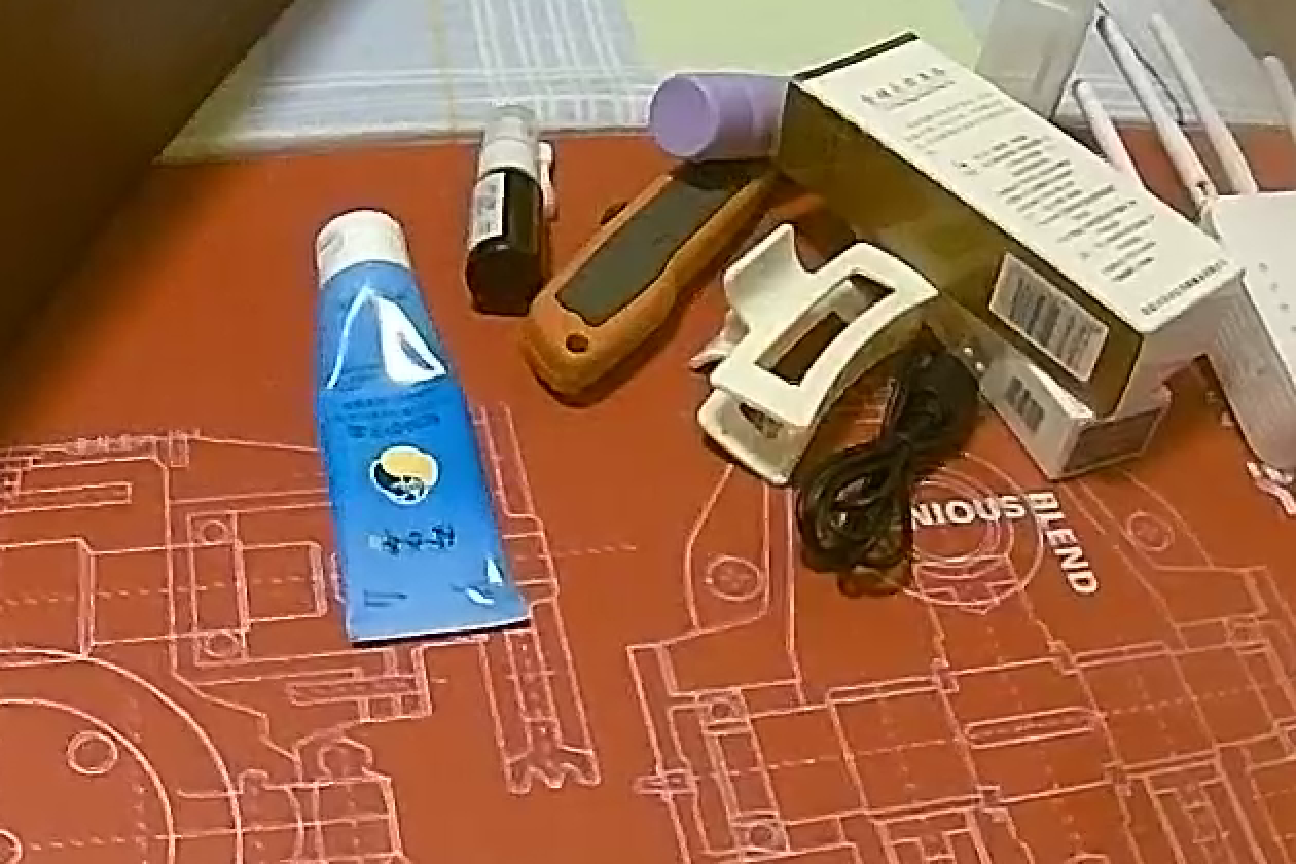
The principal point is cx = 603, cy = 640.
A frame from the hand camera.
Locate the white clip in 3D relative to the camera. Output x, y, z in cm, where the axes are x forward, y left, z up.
[41.2, -5.8, 3.4]
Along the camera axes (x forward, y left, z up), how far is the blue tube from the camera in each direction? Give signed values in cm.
[40.3, 3.7, 0.4]
